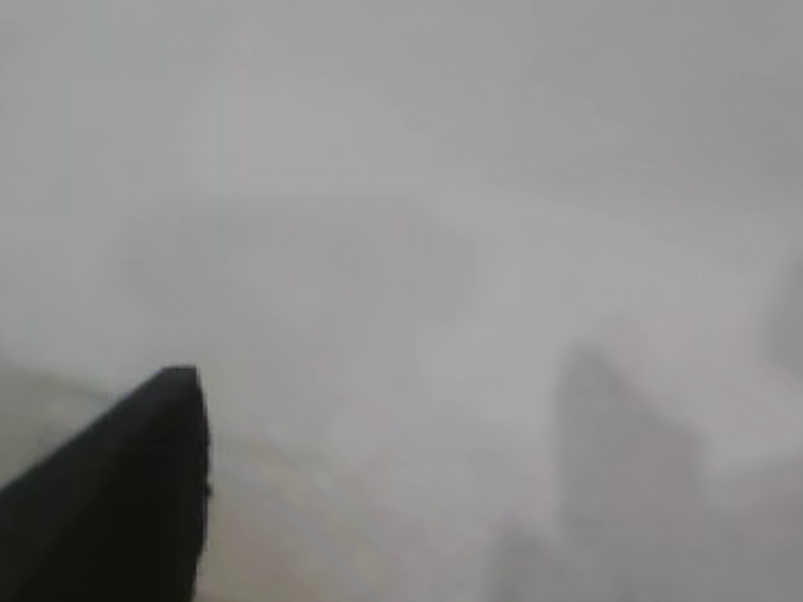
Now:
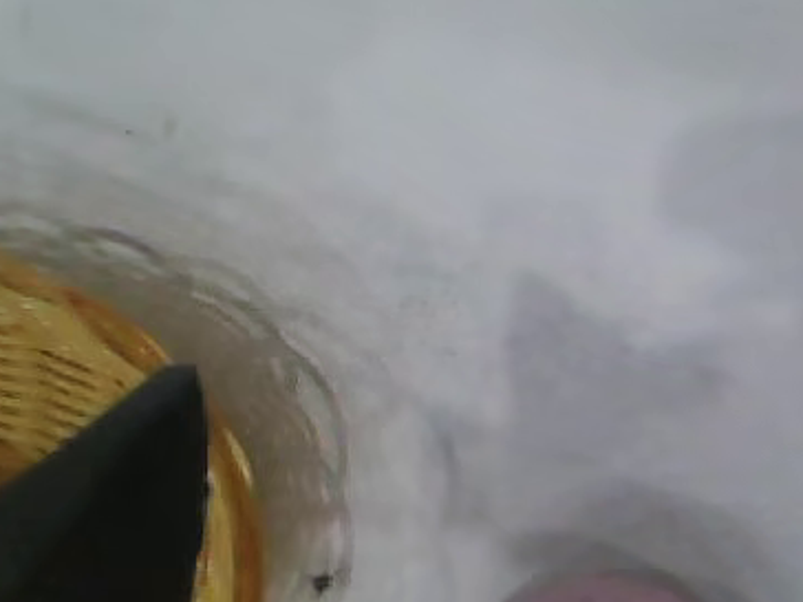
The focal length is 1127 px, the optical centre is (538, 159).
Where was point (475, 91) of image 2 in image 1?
[485, 415]
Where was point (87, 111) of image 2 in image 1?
hidden
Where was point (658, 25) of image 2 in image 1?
[659, 323]
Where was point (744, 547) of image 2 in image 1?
out of view
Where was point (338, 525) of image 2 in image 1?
out of view
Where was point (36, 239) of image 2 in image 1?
out of view
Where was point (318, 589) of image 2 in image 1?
out of view
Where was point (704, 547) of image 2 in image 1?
out of view
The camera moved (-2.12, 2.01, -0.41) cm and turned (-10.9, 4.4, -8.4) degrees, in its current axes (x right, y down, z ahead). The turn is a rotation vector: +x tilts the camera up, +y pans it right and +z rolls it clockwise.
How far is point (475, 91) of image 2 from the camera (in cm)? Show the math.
Same point in image 1: (485, 415)
Lens distortion: small
With the camera's turn undone = (485, 415) rotated by (10.9, -4.4, 8.4) degrees = (379, 182)
Parallax in x = 379 - 475 = -96 px
Pixels from centre = 379 - 538 = -159 px
Depth = (focal length × move right - pixels from centre × move ahead) / parallax = (1127 × (-2.12) - (-159) × (-0.41)) / (-96) = (-2389.24 - 65.19) / (-96) = -2454.43 / (-96) = 25.6 cm
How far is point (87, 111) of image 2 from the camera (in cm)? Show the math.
Same point in image 1: hidden, so can't triangulate
Estimated depth ≈ 28.3 cm
